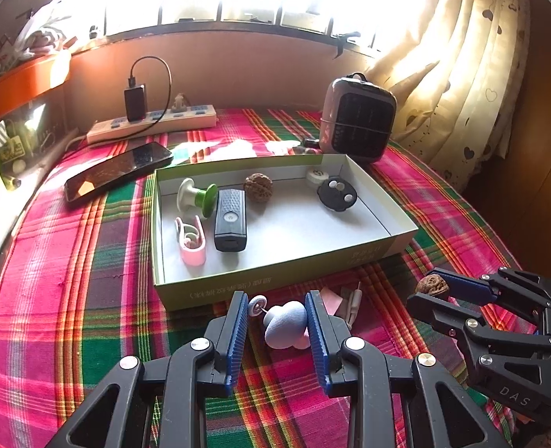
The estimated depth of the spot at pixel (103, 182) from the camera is 244 mm.
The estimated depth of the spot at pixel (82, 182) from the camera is 240 mm.
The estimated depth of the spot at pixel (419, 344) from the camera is 161 mm.
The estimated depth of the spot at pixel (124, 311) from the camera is 151 mm.
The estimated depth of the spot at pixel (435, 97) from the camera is 515 mm.
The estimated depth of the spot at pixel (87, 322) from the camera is 135 mm.
